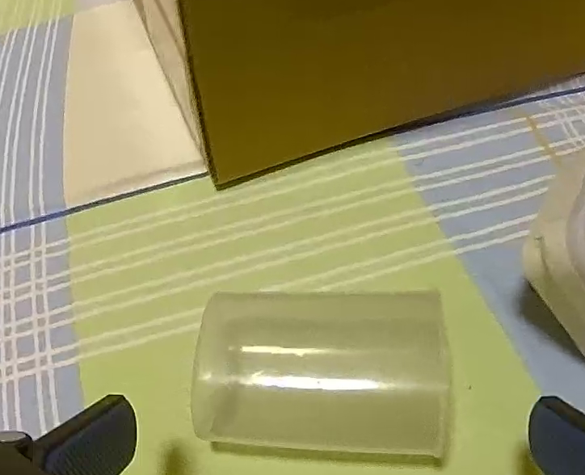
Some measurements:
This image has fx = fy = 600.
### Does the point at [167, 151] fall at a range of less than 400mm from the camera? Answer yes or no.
yes

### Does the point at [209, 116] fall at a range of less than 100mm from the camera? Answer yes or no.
no

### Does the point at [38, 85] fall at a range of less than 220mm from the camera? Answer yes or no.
no

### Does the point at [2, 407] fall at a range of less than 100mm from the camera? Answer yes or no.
no

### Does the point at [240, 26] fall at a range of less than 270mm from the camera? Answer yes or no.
yes

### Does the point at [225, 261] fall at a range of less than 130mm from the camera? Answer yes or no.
no

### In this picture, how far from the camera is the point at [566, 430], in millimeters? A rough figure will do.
113mm from the camera.

